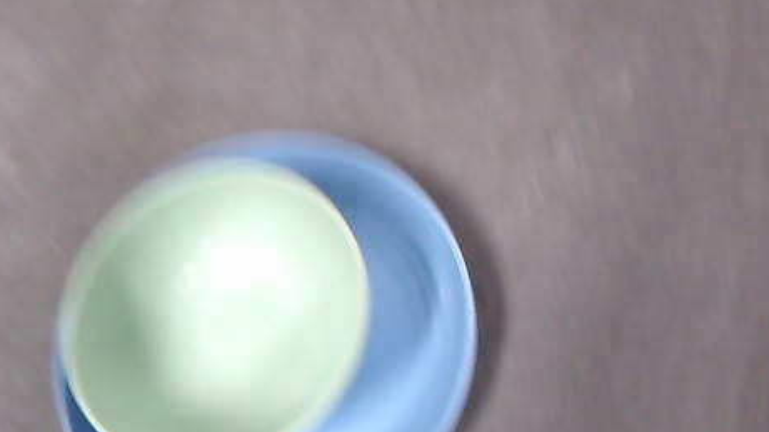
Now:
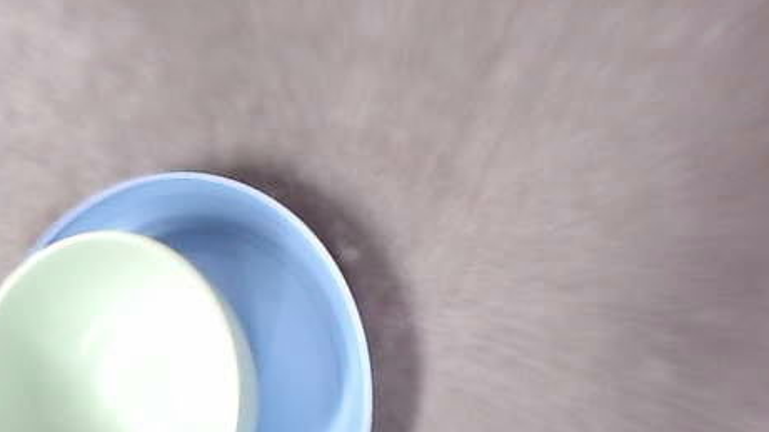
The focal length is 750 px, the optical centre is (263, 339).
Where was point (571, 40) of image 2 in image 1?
[333, 3]
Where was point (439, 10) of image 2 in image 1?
out of view
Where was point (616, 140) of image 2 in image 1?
[370, 60]
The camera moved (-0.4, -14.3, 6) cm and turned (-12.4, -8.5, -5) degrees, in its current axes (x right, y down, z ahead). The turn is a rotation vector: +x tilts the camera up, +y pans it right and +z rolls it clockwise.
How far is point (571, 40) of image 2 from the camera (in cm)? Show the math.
In image 1: (333, 3)
Lens distortion: small
With the camera's turn undone = (333, 3) rotated by (12.4, 8.5, 5) degrees = (508, -217)
Disparity in y = -217 - 40 = -257 px
Pixels from centre = -217 - 339 = -556 px
Depth = (focal length * move down - pixels from centre * move ahead) / disparity = (750 * (-14.3) - (-556) * 6) / (-257) = (-10725 - (-3336)) / (-257) = -7389 / (-257) = 28.8 cm
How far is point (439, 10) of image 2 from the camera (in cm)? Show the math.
In image 1: out of view, so can't triangulate
Depth ≈ 31.1 cm
